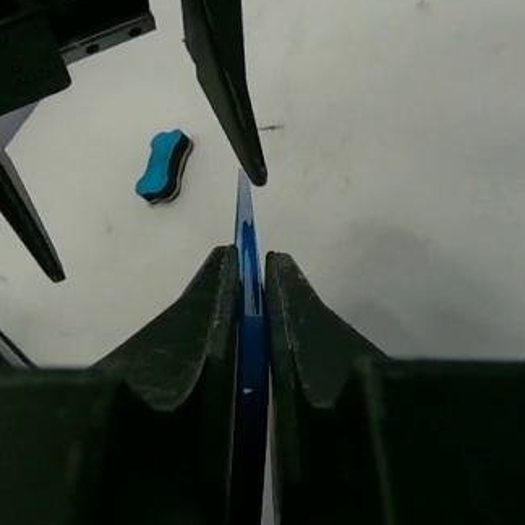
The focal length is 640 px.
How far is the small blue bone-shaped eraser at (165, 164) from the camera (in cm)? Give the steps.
Actual size ≈ 7.6 cm
Edge pixels: (152, 203), (178, 130)
Apparent size = √((178 − 152)² + (203 − 130)²) = 77 px
Depth = focal length × actual size ÷ apparent size = 640 × 7.6 ÷ 77 = 63.2 cm
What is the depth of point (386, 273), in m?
0.437
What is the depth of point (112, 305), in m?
0.563
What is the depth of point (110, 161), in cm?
68.5
